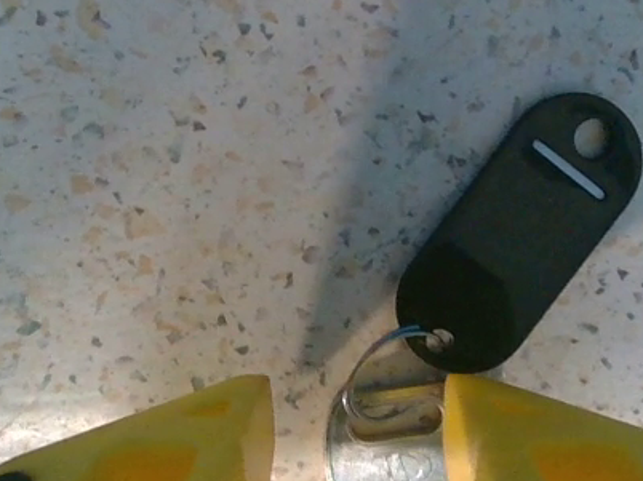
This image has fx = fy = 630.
Operator: Which direction of camera yaw, right or left, would take the black oval fob farther from the middle of the image?
Robot: left
Operator: Suppose something hits the silver key at [387, 456] on the side opposite the black oval fob. Does the silver key at [387, 456] move right or left in the image?
Robot: right
Operator: Scanning upward from the bottom edge of the image, which of the black oval fob or the silver key at [387, 456] do you hit last?
Robot: the black oval fob
Operator: Reading the image line by line, starting at the top like a page of text, which of the black oval fob or the silver key at [387, 456] comes earlier?
Robot: the black oval fob
